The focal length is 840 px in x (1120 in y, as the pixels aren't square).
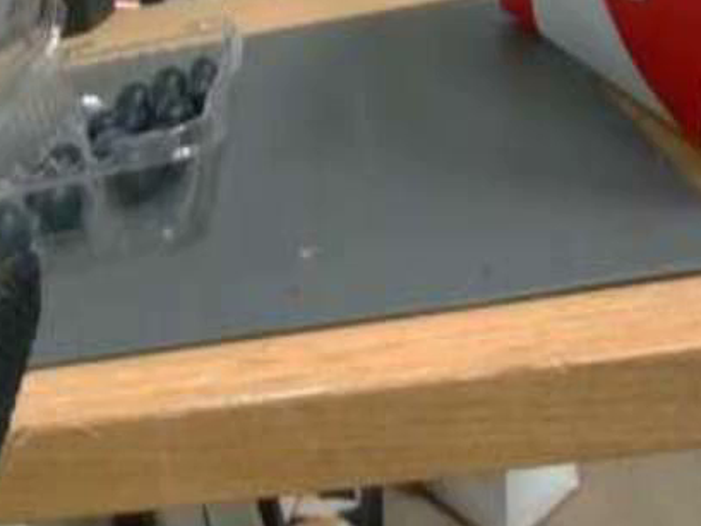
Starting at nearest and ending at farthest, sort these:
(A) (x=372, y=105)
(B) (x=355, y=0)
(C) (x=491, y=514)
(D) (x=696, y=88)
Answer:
1. (D) (x=696, y=88)
2. (A) (x=372, y=105)
3. (B) (x=355, y=0)
4. (C) (x=491, y=514)

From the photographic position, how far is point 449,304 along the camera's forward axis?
0.228 m

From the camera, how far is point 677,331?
203 mm

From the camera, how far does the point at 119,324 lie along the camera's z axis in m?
0.246

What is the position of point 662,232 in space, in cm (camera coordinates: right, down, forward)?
(8.9, -0.7, 24.3)

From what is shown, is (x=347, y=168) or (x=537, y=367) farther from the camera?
(x=347, y=168)

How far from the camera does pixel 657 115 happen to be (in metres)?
0.325

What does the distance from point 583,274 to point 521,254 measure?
0.071 feet

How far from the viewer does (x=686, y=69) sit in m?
0.279

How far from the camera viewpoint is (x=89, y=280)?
0.277 metres

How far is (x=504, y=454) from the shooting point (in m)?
0.205

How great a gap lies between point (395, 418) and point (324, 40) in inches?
14.85

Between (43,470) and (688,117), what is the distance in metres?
0.219

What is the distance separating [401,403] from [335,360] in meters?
0.021

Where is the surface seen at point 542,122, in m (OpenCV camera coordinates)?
(0.078, -0.043, 0.343)

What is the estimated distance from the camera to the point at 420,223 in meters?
0.278

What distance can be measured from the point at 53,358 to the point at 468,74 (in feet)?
0.842

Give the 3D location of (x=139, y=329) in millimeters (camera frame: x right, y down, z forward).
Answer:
(-62, 15, 242)

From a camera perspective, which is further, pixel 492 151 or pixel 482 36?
pixel 482 36

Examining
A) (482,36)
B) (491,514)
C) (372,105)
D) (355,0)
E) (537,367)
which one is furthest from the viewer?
(491,514)

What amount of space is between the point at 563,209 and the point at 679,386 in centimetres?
7.8

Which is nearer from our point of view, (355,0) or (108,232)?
(108,232)

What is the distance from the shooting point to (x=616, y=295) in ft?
0.724
